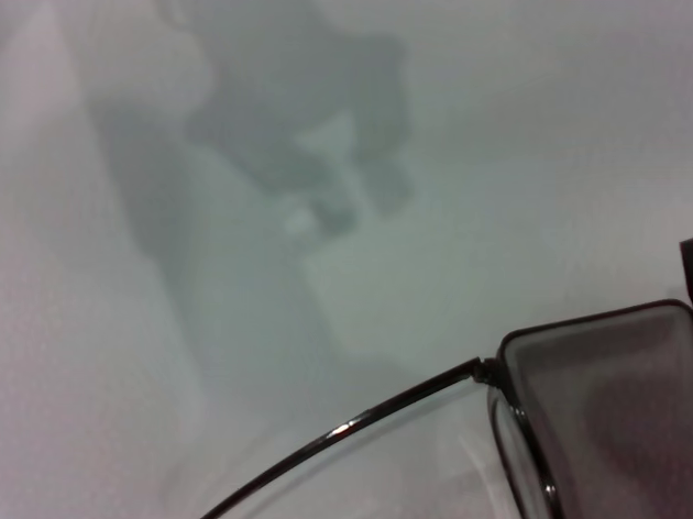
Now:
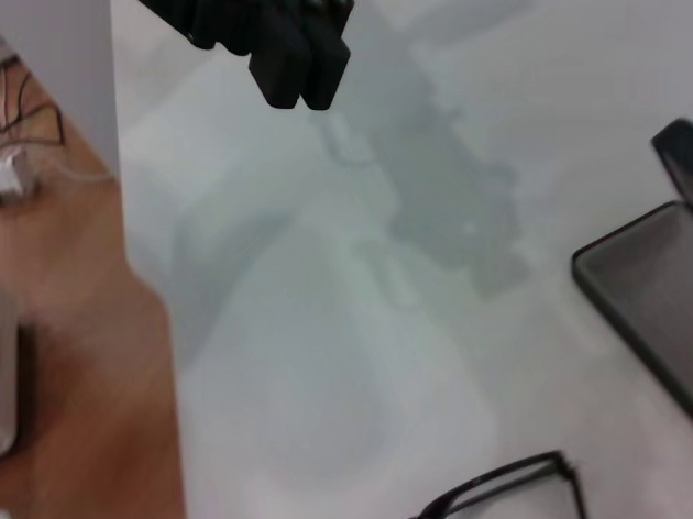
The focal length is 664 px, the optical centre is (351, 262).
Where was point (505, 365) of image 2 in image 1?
[362, 486]
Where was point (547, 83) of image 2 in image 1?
[573, 60]
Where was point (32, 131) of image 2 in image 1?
out of view
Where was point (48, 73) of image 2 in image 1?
out of view
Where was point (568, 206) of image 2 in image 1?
[531, 270]
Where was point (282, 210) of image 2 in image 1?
[142, 130]
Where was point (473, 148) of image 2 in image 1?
[436, 129]
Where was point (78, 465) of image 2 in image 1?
out of view
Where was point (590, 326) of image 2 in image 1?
[495, 468]
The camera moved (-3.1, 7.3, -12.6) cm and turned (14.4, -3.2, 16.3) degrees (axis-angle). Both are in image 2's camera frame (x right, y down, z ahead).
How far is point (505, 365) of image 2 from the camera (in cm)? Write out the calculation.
Same point in image 1: (362, 486)
Lens distortion: small
With the camera's turn undone = (362, 486) rotated by (-14.4, 3.2, -16.3) degrees = (499, 673)
Parallax in y = 673 − 365 = 308 px
Pixels from centre = 673 − 262 = 411 px
Depth = (focal length × move down − pixels from centre × move ahead) ÷ parallax = (664 × 7.3 − 411 × (-12.6)) ÷ 308 = (4847.2 − (-5178.6)) ÷ 308 = 10025.8 ÷ 308 = 32.6 cm
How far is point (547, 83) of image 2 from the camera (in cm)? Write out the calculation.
Same point in image 1: (573, 60)
Lens distortion: small
With the camera's turn undone = (573, 60) rotated by (-14.4, 3.2, -16.3) degrees = (561, 172)
Parallax in y = 172 − 83 = 89 px
Pixels from centre = 172 − 262 = -90 px
Depth = (focal length × move down − pixels from centre × move ahead) ÷ parallax = (664 × 7.3 − (-90) × (-12.6)) ÷ 89 = (4847.2 − 1134) ÷ 89 = 3713.2 ÷ 89 = 41.7 cm
